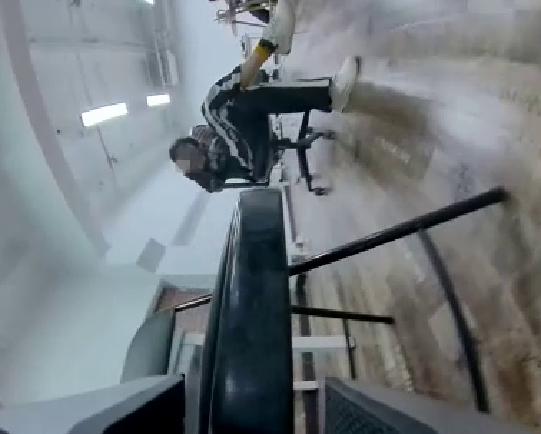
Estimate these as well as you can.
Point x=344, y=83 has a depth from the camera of 91.4 cm.
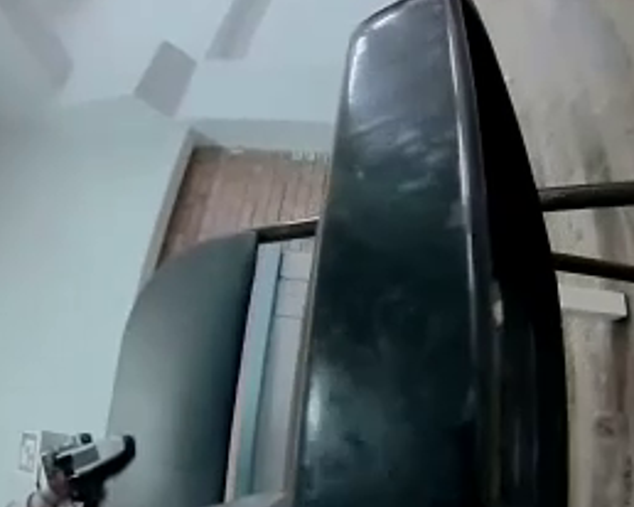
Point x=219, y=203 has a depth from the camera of 177.7 cm.
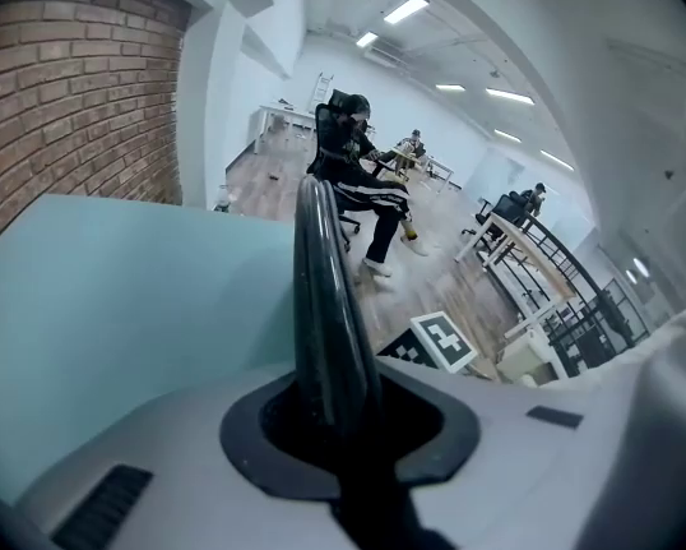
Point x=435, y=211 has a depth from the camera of 339.3 cm.
